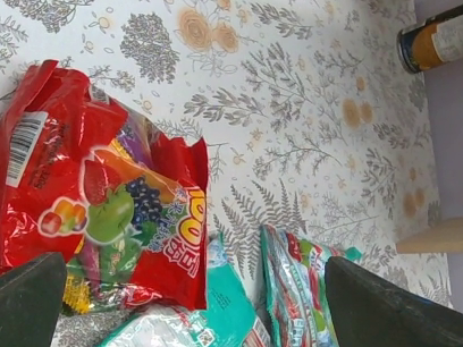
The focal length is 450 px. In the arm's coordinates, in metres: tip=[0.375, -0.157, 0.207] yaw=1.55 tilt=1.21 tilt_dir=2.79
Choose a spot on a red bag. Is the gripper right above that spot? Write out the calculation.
Red bag: at (84, 178)
Spot straight below the gripper: (8, 282)
Gap right in the image: about 0.017 m
Gap up in the image: about 0.059 m
Image right, in the arm's axes = (cos(yaw), sin(yaw)) = (cos(1.55), sin(1.55)) = (0.021, 1.000)
Image up, in the arm's axes = (-sin(yaw), cos(yaw)) = (-1.000, 0.021)
Move = gap right * image right + gap up * image up = 0.017 * (0.021, 1.000) + 0.059 * (-1.000, 0.021) = (-0.059, 0.018) m
New position = tip + move = (0.375, -0.157) + (-0.059, 0.018) = (0.316, -0.139) m
Length of the move = sqrt((-0.059)^2 + 0.018^2) = 0.062 m
Lined up (within 0.02 m)? 0.062 >= 0.02, so no
